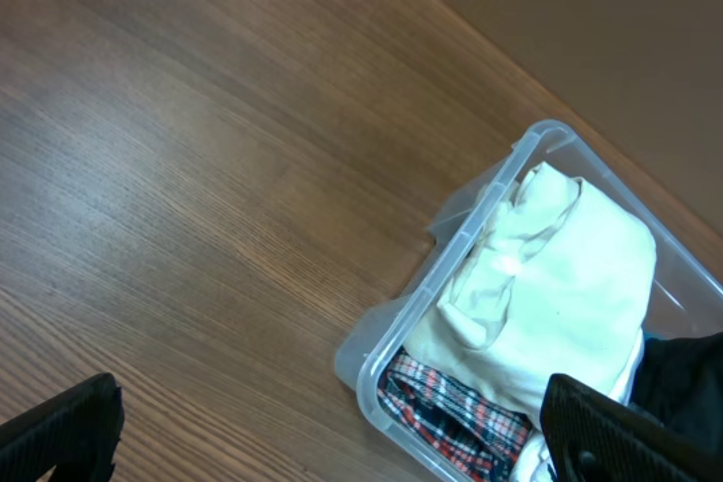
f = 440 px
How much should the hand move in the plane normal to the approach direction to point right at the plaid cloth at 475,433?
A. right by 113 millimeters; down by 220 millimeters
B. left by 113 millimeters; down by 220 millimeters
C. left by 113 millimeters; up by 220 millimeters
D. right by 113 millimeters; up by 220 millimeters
A. right by 113 millimeters; down by 220 millimeters
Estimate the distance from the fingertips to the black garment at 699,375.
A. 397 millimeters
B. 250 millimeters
A. 397 millimeters
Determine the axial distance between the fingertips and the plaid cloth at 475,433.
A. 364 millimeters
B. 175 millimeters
B. 175 millimeters
